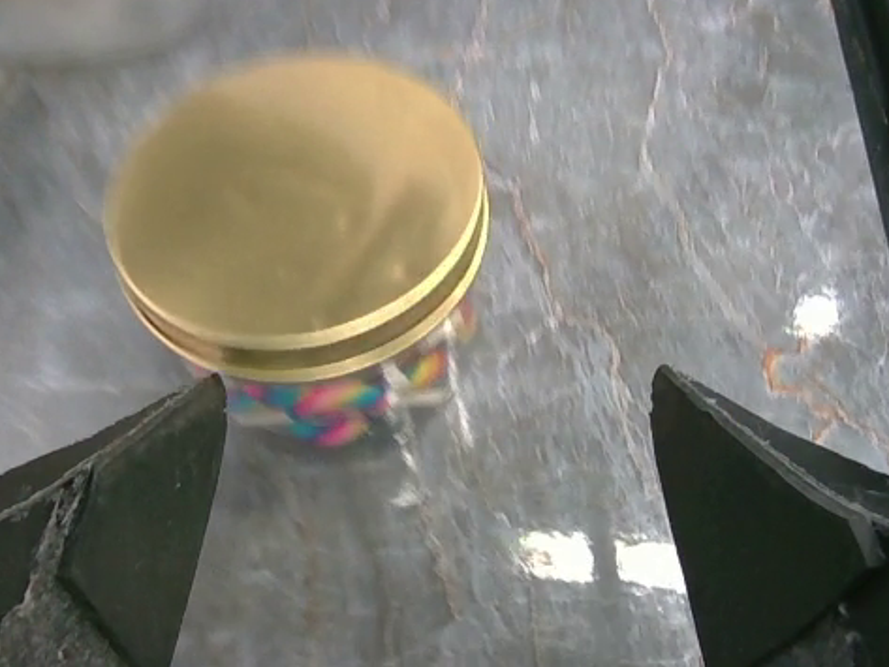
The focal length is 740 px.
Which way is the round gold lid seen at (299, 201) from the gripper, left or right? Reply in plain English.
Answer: Relative to the end effector, the round gold lid seen at (299, 201) falls on the left.
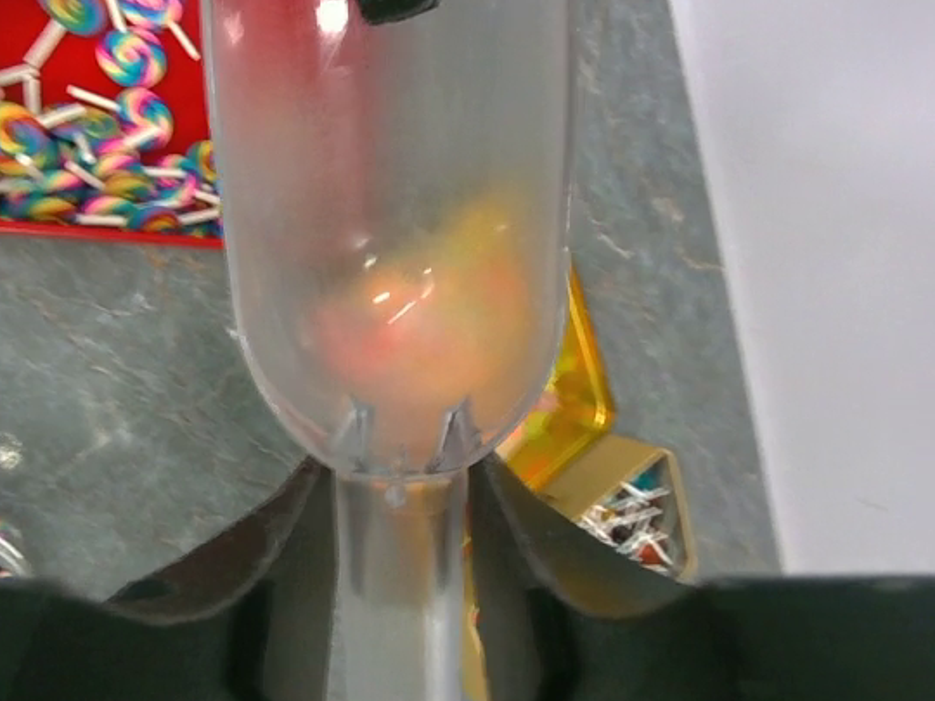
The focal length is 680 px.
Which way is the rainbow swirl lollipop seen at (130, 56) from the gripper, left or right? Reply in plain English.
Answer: Relative to the end effector, the rainbow swirl lollipop seen at (130, 56) falls on the left.
